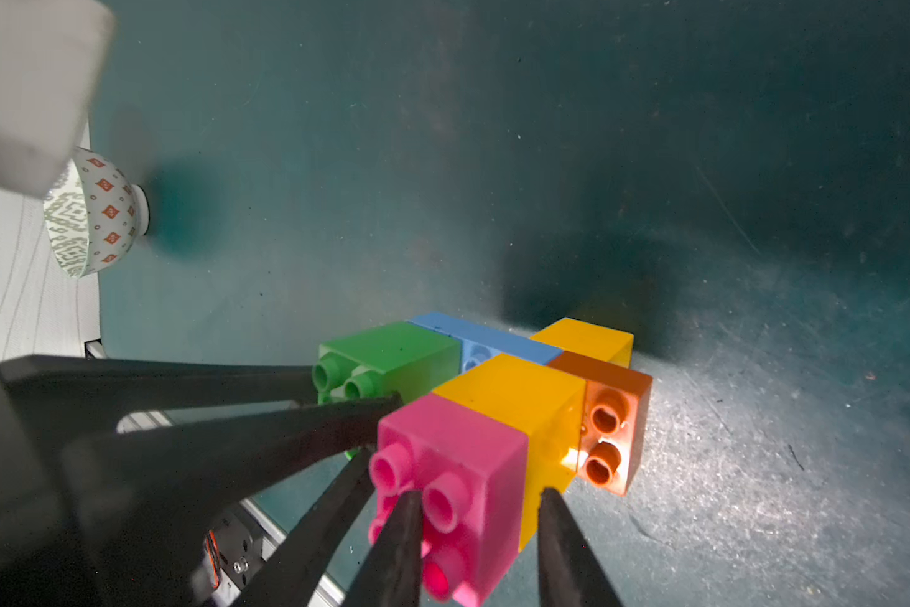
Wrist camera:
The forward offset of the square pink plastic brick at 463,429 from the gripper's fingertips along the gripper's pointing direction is 1.1 cm.
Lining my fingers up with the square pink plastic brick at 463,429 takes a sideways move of 0.2 cm left.
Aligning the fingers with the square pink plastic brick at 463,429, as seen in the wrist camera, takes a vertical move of 1.4 cm up.
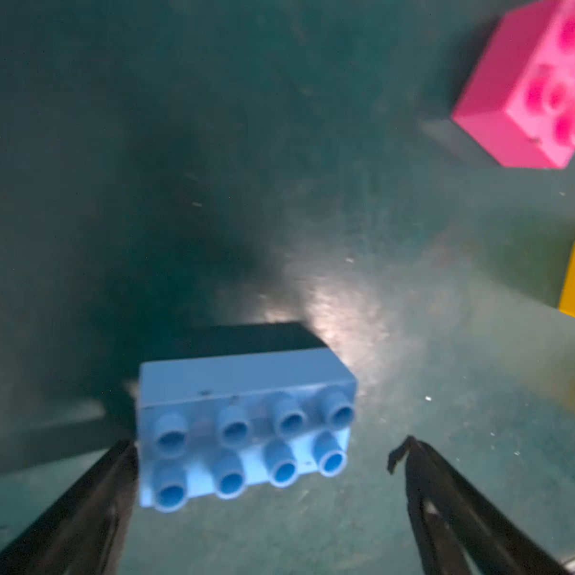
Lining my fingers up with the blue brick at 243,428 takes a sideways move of 0.8 cm left.
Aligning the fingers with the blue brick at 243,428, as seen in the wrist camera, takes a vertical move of 1.7 cm up.
